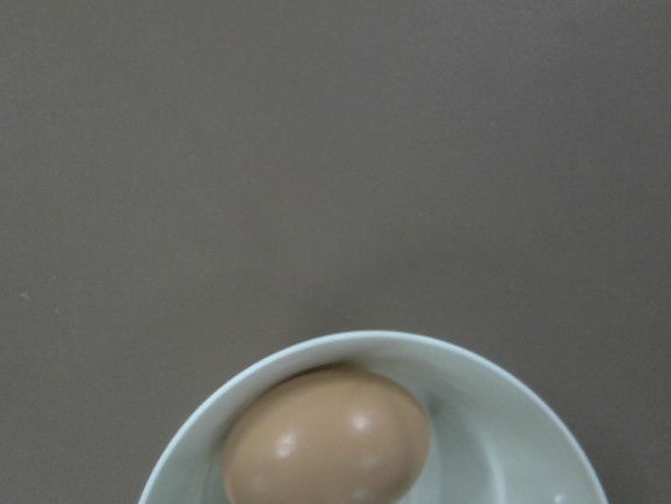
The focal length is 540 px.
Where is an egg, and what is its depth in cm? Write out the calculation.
Location: (327, 450)
Opposite edges: (227, 493), (423, 408)
Apparent size = sqrt((423 - 227)^2 + (493 - 408)^2) = 214 px
Physical size: about 6.0 cm
Distance from the camera = focal length * physical size / apparent size = 540 * 6.0 / 214 = 15.1 cm
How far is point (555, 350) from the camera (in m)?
0.18
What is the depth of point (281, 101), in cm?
19.3
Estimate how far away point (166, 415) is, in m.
0.18
